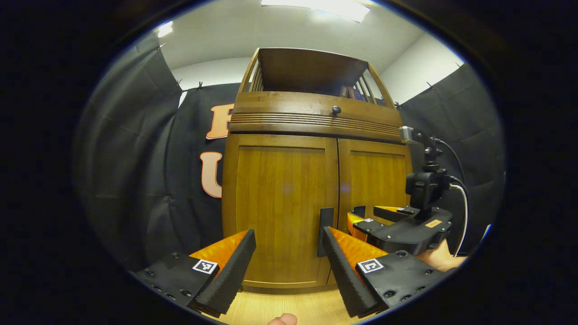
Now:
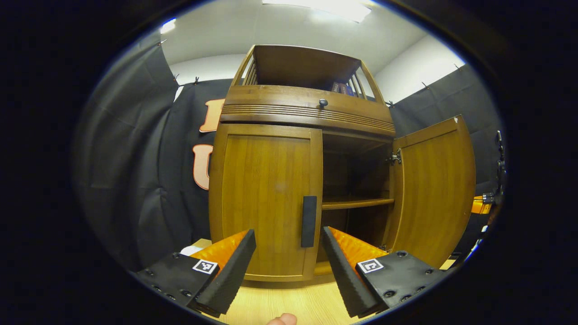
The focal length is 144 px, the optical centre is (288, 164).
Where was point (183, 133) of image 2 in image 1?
[189, 140]
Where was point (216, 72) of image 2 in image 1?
[220, 77]
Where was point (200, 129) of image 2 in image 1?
[207, 136]
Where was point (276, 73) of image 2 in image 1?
[282, 77]
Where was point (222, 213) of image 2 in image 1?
[237, 226]
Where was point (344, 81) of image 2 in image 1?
[352, 84]
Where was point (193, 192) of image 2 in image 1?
[202, 199]
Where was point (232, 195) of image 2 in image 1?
[246, 208]
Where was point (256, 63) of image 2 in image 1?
[261, 67]
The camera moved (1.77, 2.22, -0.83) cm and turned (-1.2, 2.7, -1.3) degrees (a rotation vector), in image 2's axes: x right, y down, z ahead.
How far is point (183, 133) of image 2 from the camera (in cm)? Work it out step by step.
Match in image 1: (189, 140)
Lens distortion: too large to triangulate
Depth ≈ 79.7 cm
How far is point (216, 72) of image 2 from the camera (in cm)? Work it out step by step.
Match in image 1: (220, 77)
Lens distortion: too large to triangulate
Depth ≈ 90.9 cm
